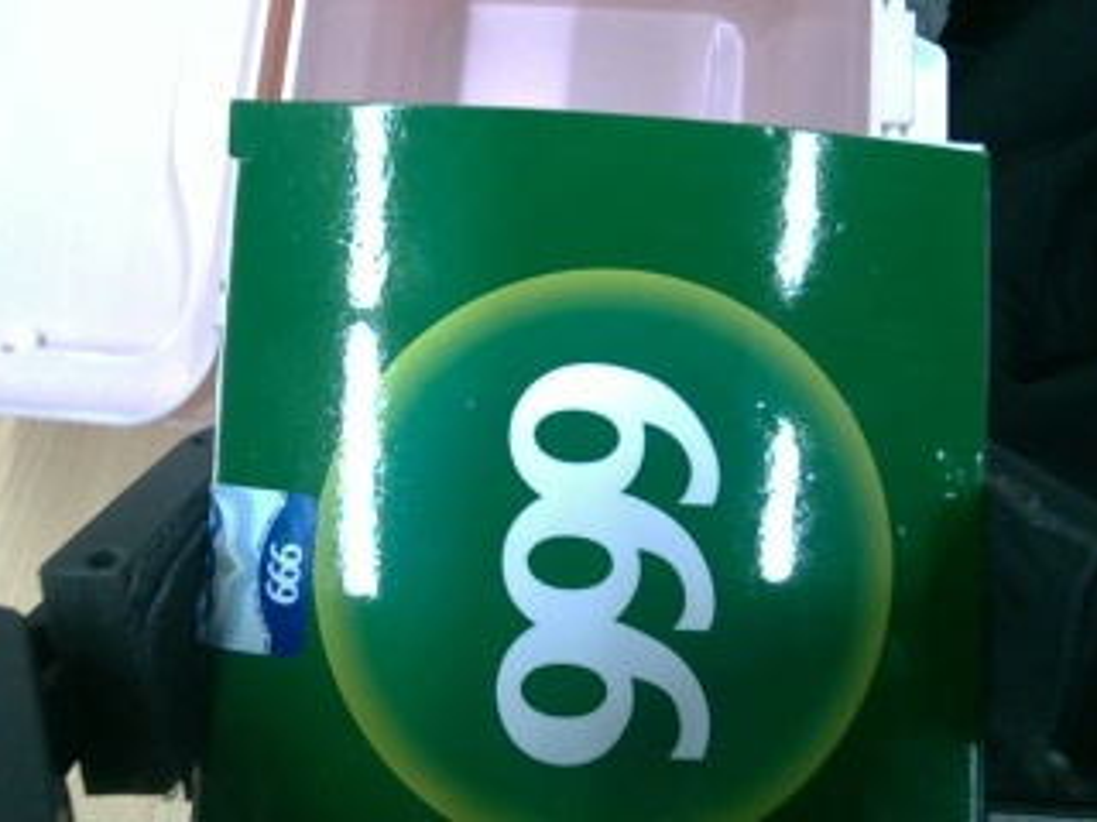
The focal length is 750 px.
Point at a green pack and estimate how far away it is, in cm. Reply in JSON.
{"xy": [598, 587], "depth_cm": 7.3}
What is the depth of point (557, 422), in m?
0.073
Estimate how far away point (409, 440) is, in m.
0.074
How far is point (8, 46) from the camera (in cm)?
24.7
